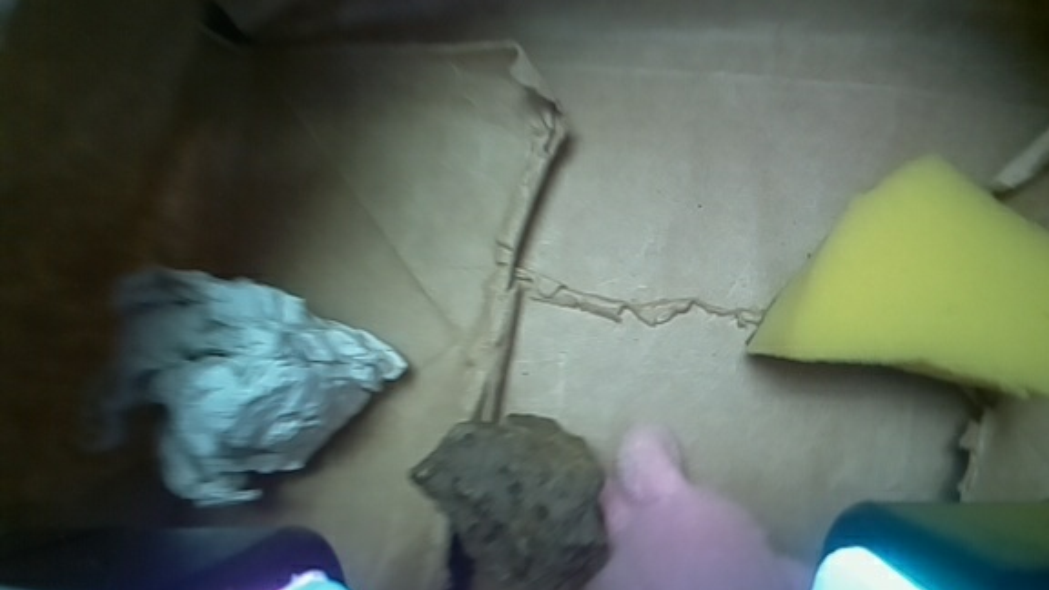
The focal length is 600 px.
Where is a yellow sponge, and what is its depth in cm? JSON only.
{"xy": [933, 281], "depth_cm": 10.3}
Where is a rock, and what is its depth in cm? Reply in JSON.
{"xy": [516, 483], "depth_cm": 11.5}
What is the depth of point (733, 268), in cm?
14.0
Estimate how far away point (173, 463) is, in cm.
12.4
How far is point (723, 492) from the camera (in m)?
0.136
